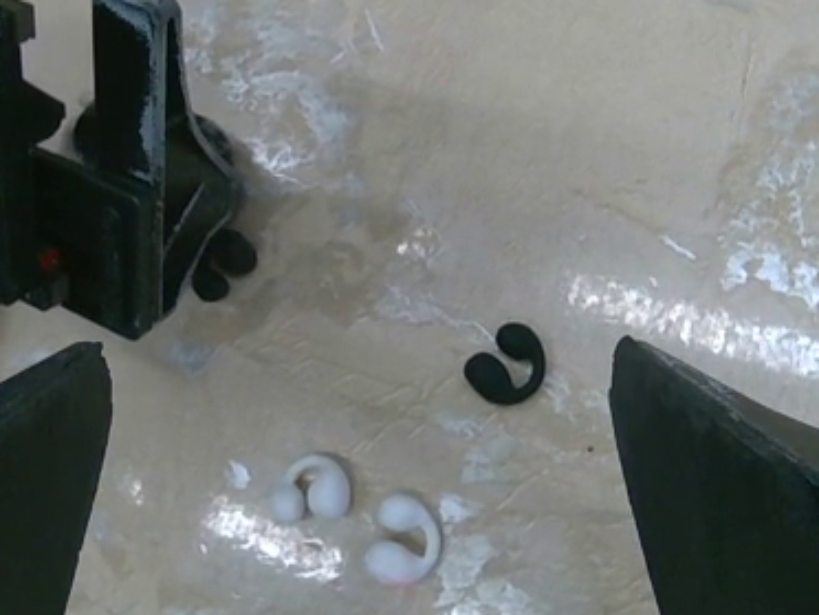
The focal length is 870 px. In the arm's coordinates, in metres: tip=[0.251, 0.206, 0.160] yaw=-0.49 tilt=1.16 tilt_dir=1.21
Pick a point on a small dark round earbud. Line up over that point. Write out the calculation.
Small dark round earbud: at (516, 340)
Spot straight below the gripper: (497, 423)
Gap right in the picture: about 0.009 m
Gap up in the picture: about 0.026 m
Picture right, in the arm's axes = (cos(yaw), sin(yaw)) = (cos(-0.49), sin(-0.49)) = (0.882, -0.471)
Picture up, in the arm's axes = (-sin(yaw), cos(yaw)) = (0.471, 0.882)
Move = gap right * picture right + gap up * picture up = 0.009 * (0.882, -0.471) + 0.026 * (0.471, 0.882) = (0.020, 0.019) m
New position = tip + move = (0.251, 0.206) + (0.020, 0.019) = (0.271, 0.225) m
Length of the move = sqrt(0.020^2 + 0.019^2) = 0.028 m
Lined up before moving (within 0.02 m)? 0.028 >= 0.02, so no
